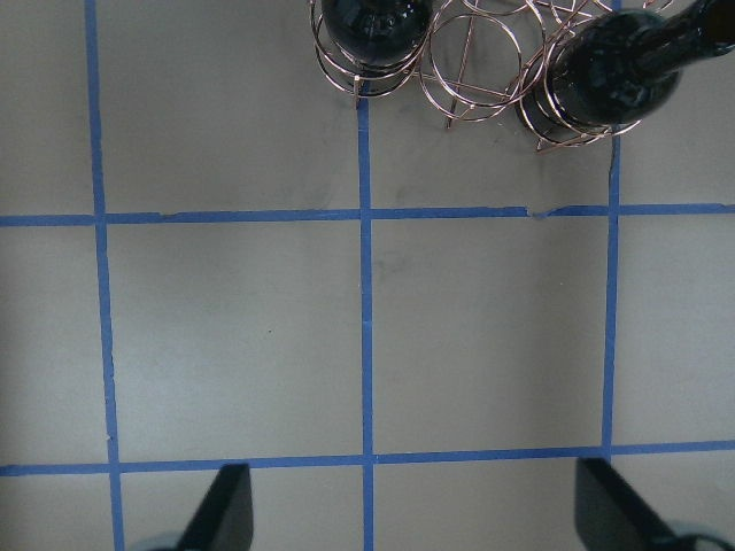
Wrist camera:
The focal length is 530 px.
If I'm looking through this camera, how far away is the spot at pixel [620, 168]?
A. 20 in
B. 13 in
A
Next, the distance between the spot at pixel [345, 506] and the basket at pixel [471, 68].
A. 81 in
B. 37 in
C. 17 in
C
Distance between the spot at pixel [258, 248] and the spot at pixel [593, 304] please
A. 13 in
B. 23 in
A
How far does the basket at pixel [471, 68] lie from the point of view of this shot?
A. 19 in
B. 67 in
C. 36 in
A
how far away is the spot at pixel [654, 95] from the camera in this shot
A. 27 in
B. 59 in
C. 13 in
C
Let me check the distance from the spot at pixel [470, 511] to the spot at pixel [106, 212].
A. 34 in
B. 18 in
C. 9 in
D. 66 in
B
